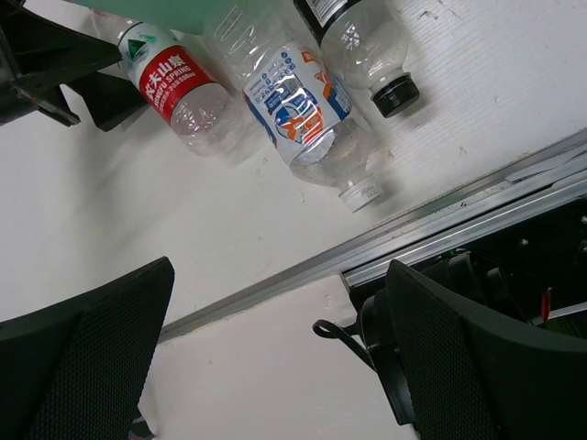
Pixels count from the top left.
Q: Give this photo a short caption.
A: Plastic bottles on a white surface
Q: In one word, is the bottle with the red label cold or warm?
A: Unknown
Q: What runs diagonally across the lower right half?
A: It's a metal rail along the edge of the white surface.
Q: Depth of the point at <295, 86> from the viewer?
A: About 0.259 m.
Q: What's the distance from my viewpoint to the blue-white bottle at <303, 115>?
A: About 0.260 m.
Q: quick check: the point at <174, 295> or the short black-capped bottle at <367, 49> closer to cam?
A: The short black-capped bottle at <367, 49>.
